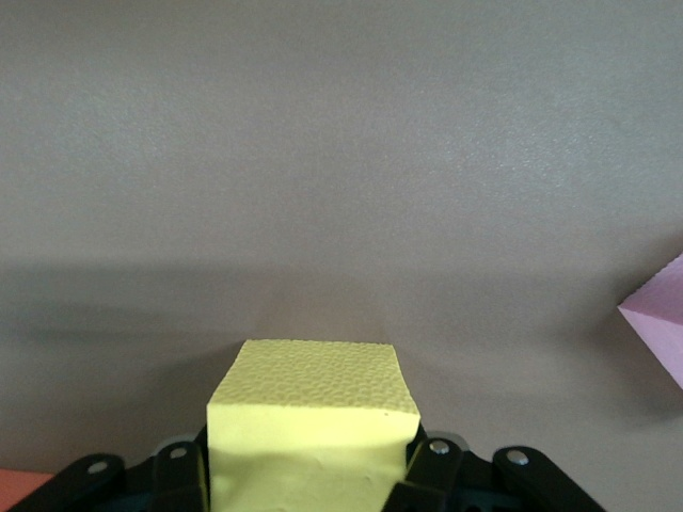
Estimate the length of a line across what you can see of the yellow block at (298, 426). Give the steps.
Actual size ≈ 5.6 cm
Edge pixels: (208, 426), (417, 426)
Size in pixels = 417 − 208 = 209 px
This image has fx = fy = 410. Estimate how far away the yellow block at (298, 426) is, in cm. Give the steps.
Distance = focal length × actual size / size in pixels = 410 × 5.6 / 209 = 11.0 cm
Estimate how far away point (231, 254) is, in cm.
16.5
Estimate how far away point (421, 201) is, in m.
0.17
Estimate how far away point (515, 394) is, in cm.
17.6
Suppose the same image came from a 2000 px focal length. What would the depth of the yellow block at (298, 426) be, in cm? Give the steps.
Distance = focal length × actual size / size in pixels = 2000 × 5.6 / 209 = 53.6 cm
